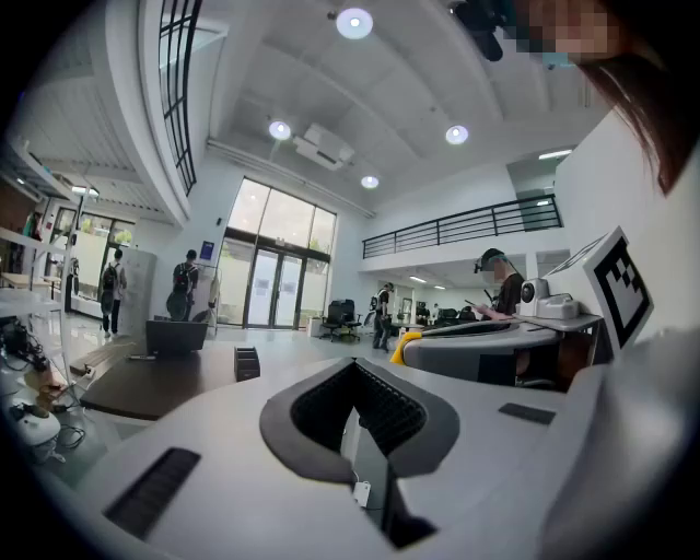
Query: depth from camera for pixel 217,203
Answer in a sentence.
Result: The camera is 3.47 m from pixel 217,203.
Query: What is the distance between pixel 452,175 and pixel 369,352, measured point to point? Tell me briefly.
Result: roughly 5.84 m
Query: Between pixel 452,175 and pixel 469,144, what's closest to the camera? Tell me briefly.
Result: Closer: pixel 469,144
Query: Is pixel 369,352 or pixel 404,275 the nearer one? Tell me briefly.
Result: Pixel 369,352.
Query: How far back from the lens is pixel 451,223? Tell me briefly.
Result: Around 4.07 m.
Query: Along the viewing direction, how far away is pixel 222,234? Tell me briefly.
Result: 3.64 m from the camera.
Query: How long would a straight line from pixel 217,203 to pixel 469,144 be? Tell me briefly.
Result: About 7.32 m apart.
